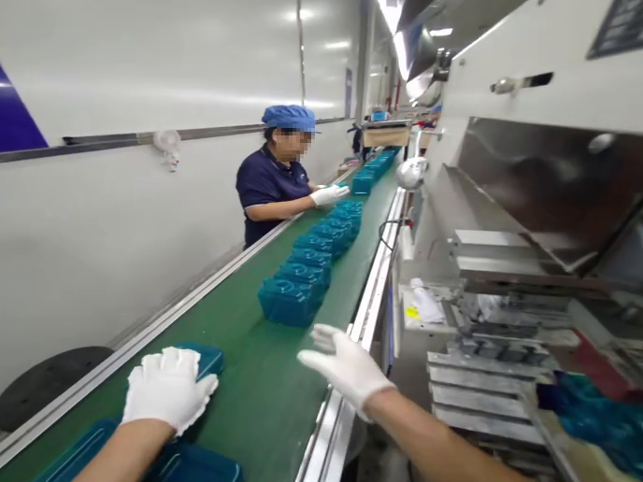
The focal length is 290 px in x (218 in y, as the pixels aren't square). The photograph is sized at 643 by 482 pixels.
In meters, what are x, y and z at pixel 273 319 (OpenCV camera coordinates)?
(-0.101, 0.216, 0.592)

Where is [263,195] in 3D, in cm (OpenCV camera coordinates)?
(-24.1, -24.2, 117.1)

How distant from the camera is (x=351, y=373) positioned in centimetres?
33.2

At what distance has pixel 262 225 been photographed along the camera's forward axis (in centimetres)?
137.1

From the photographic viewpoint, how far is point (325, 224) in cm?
86.8

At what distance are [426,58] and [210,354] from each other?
2389mm

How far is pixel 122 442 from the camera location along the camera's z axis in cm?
27.6

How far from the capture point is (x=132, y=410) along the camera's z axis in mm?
330

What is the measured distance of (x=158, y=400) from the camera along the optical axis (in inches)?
13.84

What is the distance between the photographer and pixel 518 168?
0.367 m

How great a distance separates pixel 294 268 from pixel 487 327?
37.4cm

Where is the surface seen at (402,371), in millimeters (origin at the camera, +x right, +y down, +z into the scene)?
(161, 350, 590)

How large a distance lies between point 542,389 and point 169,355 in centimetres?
50.3

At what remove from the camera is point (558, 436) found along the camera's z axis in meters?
0.311

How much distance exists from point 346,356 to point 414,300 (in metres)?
0.271

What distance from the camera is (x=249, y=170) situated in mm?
1164
